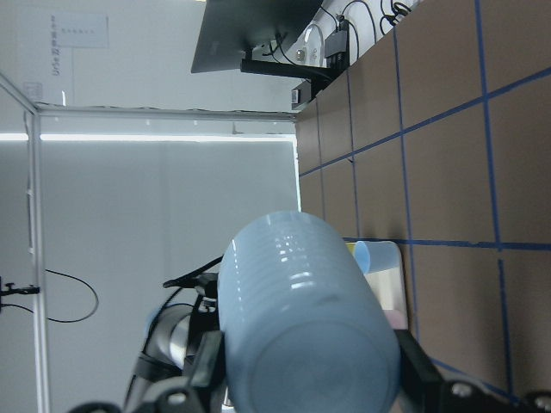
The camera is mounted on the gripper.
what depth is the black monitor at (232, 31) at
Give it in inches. About 45.3 inches
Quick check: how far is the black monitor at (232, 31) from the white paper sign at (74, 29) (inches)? About 72.1 inches
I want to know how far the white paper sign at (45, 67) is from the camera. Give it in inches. About 95.4 inches
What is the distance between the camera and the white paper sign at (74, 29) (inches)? About 97.2 inches
